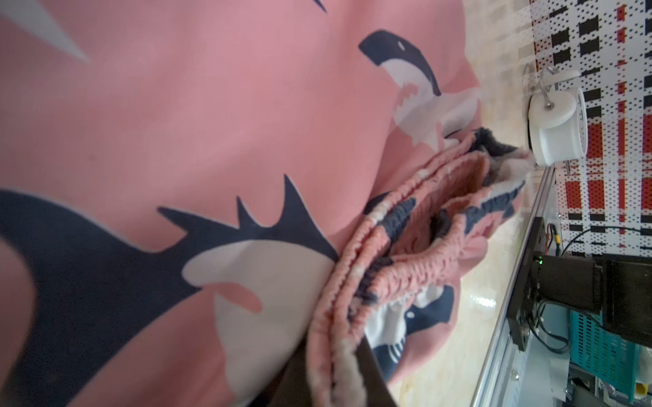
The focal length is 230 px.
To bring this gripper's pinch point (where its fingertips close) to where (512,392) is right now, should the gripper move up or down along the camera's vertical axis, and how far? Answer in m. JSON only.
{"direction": "down", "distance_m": 0.177}

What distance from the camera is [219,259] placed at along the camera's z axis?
73mm

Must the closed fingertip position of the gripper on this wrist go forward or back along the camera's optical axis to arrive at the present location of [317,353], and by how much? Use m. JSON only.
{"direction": "back", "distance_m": 0.027}

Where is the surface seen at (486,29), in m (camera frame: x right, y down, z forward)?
(0.163, -0.166, 0.235)

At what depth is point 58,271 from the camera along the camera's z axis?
0.05m

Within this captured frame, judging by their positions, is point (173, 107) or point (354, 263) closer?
point (173, 107)

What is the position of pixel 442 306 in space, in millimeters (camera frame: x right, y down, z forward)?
(57, 50, 115)

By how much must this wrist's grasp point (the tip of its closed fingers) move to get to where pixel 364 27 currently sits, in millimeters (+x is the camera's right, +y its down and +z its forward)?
(15, -120, 1)

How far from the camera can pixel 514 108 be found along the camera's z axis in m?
0.31

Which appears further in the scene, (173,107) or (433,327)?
(433,327)

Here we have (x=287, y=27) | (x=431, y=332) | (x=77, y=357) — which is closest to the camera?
(x=77, y=357)

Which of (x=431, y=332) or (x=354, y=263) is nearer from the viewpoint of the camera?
(x=354, y=263)

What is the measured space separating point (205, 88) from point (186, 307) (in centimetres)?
6.1

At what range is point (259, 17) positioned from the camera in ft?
0.23

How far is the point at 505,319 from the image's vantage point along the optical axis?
0.908 ft

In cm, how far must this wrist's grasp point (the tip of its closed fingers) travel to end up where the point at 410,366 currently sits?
5.0

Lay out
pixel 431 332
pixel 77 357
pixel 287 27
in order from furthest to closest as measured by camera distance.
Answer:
1. pixel 431 332
2. pixel 287 27
3. pixel 77 357

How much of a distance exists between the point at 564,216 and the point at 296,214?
28.10 inches

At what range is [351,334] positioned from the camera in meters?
0.07

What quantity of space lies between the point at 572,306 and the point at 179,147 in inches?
17.31

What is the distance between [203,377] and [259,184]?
2.24 inches

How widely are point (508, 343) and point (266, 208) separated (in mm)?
352

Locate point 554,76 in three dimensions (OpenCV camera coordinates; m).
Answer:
(0.392, -0.203, 0.394)

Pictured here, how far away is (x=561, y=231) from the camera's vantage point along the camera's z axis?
543 millimetres

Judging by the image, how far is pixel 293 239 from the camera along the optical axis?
85 mm

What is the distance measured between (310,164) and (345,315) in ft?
0.17

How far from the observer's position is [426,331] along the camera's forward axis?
11.2 centimetres
